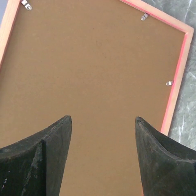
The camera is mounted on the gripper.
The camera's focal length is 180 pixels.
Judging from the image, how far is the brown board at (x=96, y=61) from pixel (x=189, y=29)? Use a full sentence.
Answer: The straight-line distance between the brown board at (x=96, y=61) and pixel (x=189, y=29) is 217 millimetres.
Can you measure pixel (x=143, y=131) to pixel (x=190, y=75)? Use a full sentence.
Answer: Between pixel (x=143, y=131) and pixel (x=190, y=75), the distance is 307 millimetres.
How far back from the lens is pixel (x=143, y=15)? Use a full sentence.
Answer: Along the camera's viewing axis, pixel (x=143, y=15) is 336 millimetres out.
